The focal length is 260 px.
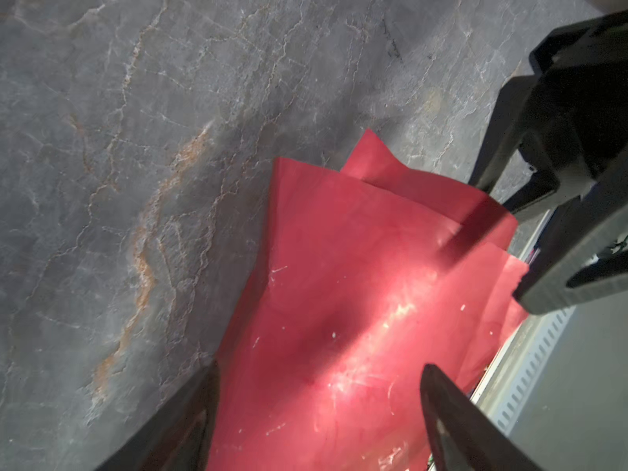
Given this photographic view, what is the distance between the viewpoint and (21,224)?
146mm

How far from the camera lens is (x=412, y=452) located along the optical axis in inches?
5.31

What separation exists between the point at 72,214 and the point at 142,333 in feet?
0.258

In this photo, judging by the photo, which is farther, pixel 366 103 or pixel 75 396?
pixel 366 103

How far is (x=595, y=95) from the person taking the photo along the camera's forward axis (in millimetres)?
105

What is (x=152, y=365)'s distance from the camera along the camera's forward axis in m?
0.175

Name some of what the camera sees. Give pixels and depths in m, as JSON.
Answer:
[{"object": "paper", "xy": [340, 286], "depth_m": 0.118}]

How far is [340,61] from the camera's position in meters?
0.203

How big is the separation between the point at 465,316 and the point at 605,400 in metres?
0.478

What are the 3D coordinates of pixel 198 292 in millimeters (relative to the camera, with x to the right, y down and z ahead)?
(-79, 36, 182)

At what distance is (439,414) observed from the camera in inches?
3.17

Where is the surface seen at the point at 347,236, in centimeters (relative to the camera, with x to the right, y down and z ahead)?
(1.5, 0.0, 12.1)

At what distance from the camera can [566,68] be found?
10.6 centimetres

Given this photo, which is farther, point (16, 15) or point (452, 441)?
point (16, 15)

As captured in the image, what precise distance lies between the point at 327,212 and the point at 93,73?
6.16 inches

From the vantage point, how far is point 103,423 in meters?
0.169

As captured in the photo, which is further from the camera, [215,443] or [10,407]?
[10,407]
